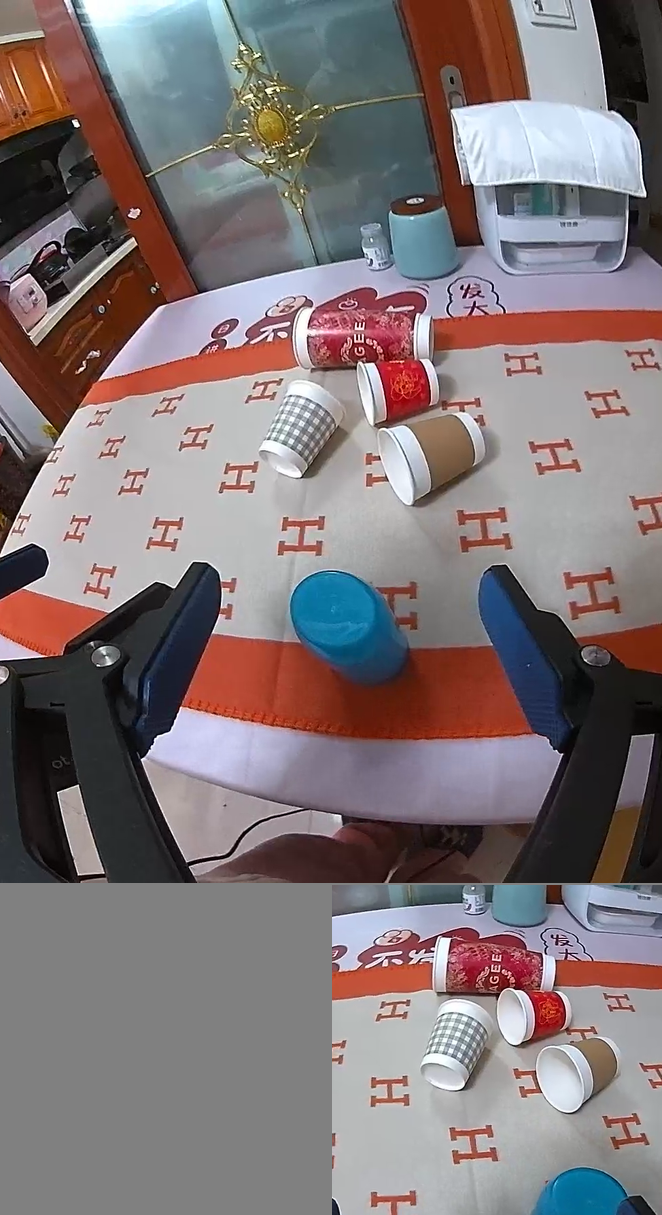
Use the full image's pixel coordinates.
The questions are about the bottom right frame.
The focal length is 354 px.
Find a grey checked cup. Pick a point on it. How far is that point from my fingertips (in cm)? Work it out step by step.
Where the fingertips would meet: at (472, 1194), depth ≈ 13.1 cm
Grey checked cup: at (455, 1051), depth ≈ 36.9 cm
Ahead = object depth − fingertip depth = 36.9 − 13.1 = 23.8 cm
Right of the fingertips ≈ -1.9 cm
Down from the fingertips ≈ -8.8 cm
Distance = √(ahead² + right² + down²) = √(23.8² + (-1.9)² + (-8.8)²) = 25.4 cm
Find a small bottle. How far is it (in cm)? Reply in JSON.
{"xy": [474, 894], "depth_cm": 65.4}
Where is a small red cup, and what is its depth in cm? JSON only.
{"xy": [532, 1015], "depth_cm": 40.4}
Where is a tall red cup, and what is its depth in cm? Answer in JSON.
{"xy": [492, 966], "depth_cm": 45.6}
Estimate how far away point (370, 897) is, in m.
0.742
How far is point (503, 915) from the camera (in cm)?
64.5
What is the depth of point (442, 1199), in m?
0.330
